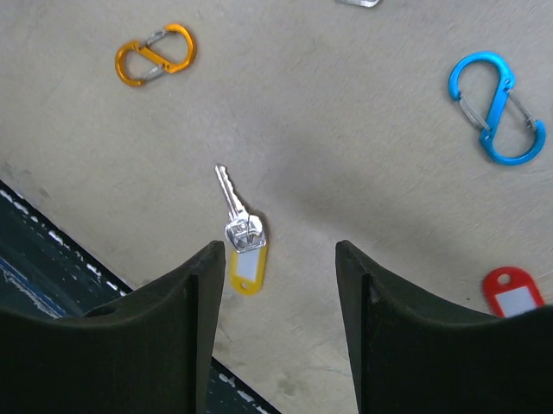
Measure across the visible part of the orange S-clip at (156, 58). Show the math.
Physical size ≈ 2.0 cm
Opposite edges: (147, 39), (163, 73)
Apparent size = √((163 − 147)² + (73 − 39)²) = 38 px
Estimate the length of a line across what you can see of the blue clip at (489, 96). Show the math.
Physical size ≈ 5.2 cm
Opposite edges: (465, 57), (529, 160)
Apparent size = √((529 − 465)² + (160 − 57)²) = 121 px
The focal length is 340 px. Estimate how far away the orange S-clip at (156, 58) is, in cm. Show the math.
Depth = focal length × physical size / apparent size = 340 × 2.0 / 38 = 17.9 cm
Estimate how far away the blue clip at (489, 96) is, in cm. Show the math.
Depth = focal length × physical size / apparent size = 340 × 5.2 / 121 = 14.6 cm
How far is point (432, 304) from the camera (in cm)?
7.9
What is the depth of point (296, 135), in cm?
17.6
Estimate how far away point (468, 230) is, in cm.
16.5
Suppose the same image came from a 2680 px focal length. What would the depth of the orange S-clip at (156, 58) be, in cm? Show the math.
Depth = focal length × physical size / apparent size = 2680 × 2.0 / 38 = 141.1 cm
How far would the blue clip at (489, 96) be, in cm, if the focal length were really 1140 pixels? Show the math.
Depth = focal length × physical size / apparent size = 1140 × 5.2 / 121 = 49.0 cm
